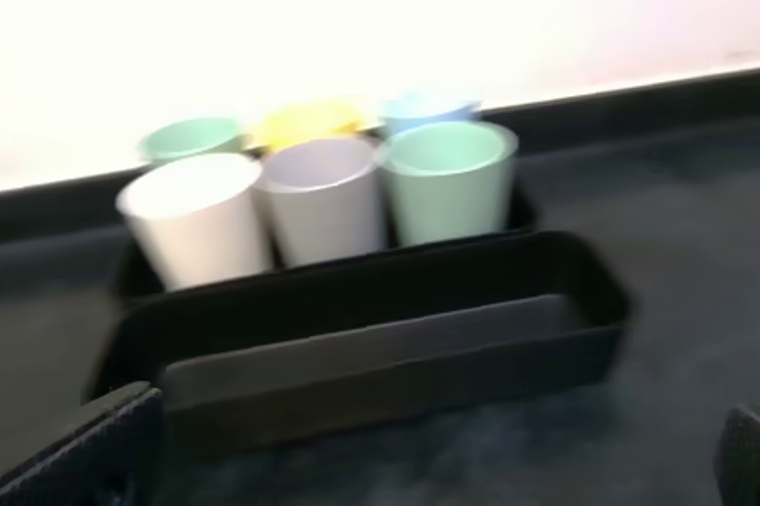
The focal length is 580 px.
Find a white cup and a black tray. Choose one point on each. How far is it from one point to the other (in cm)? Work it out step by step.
White cup: pixel (183, 244), depth ~ 32.8 cm
Black tray: pixel (294, 354), depth ~ 34.0 cm
Gap across the image ~ 8.9 cm
Depth gap = 34.0 - 32.8 = 1.2 cm
Total distance = sqrt(gap across the image**2 + depth gap**2) = sqrt(8.9**2 + 1.2**2) = 9.0 cm
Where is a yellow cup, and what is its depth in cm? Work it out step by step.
Position in the image: (306, 122)
Edge pixels: (258, 134), (359, 110)
Size in the image = sqrt((359 - 258)**2 + (134 - 110)**2) = 104 px
True size ~ 8.2 cm
Depth = focal length * true size / size in the image = 580 * 8.2 / 104 = 45.7 cm
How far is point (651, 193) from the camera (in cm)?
45.9
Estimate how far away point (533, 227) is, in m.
0.37
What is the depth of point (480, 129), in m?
0.39
